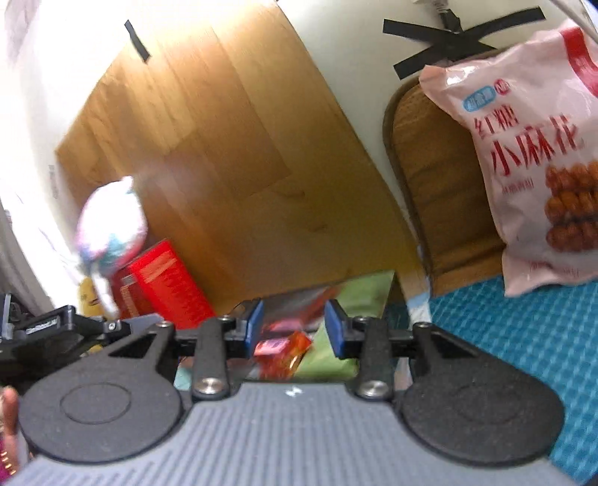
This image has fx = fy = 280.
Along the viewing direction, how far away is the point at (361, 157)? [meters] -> ~0.297 m
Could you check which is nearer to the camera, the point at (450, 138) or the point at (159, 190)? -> the point at (450, 138)
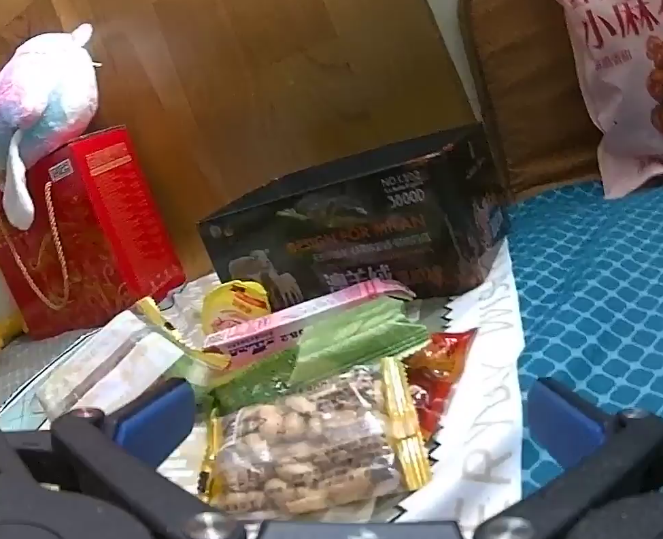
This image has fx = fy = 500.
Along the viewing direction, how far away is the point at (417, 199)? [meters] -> ~0.255 m
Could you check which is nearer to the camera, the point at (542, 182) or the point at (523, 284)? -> the point at (523, 284)
